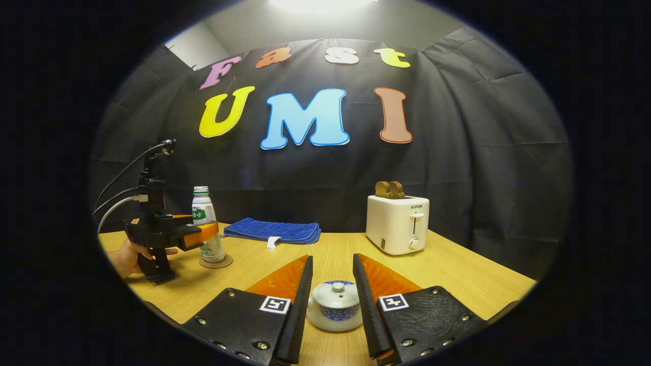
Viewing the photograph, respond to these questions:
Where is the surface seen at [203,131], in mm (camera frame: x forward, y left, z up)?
(574, 600, 309)

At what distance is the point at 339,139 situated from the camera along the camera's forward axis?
0.594m

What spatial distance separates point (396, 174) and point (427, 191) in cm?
16.8

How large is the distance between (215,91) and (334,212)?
39.32 inches

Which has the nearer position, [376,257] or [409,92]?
[376,257]

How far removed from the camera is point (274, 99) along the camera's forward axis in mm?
605

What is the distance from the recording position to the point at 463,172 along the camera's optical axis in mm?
482

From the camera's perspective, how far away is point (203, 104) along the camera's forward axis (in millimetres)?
588

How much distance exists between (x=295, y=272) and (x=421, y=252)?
1.297ft

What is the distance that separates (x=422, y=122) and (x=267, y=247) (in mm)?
824

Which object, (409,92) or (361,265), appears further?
(409,92)

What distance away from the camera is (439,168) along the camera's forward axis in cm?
56.1

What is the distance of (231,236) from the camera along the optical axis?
0.481 metres

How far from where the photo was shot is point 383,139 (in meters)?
0.595

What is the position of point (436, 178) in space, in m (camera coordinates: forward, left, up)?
(0.570, -0.464, 0.041)

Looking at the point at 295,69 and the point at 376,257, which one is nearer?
the point at 376,257

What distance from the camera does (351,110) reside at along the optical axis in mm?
596

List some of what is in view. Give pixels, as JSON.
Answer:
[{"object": "lidded teapot", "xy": [334, 305]}, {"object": "desk", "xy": [457, 277]}]
